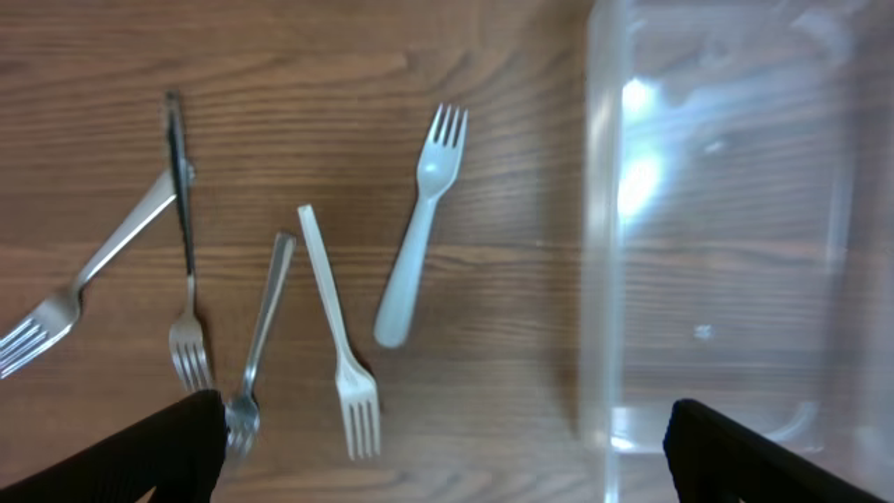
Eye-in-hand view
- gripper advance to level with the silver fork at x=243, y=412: 6.5 inches.
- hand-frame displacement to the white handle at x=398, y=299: Left by 1.3 inches / down by 3.5 inches / forward by 7.4 inches.
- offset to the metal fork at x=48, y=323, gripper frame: Left by 11.1 inches / down by 4.4 inches / forward by 7.5 inches.
